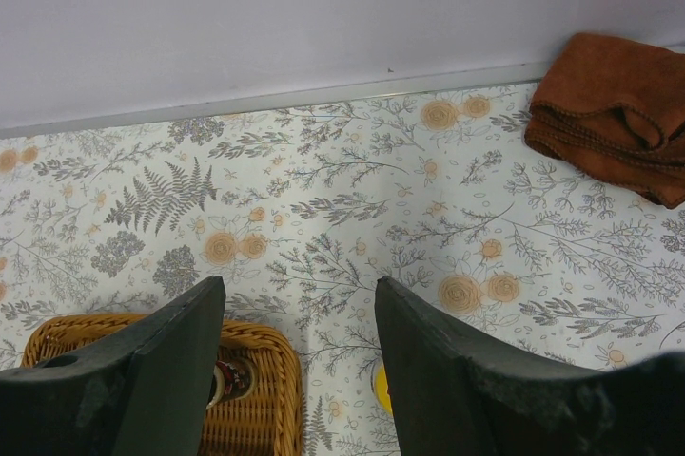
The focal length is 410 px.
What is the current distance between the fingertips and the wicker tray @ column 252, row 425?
30.8 centimeters
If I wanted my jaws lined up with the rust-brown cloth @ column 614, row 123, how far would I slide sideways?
29.2 centimeters to the right
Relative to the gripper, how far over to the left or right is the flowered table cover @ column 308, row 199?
1.1 centimeters to the right
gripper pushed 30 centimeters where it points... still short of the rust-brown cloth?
nope
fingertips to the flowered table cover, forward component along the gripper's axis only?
24.8 centimeters
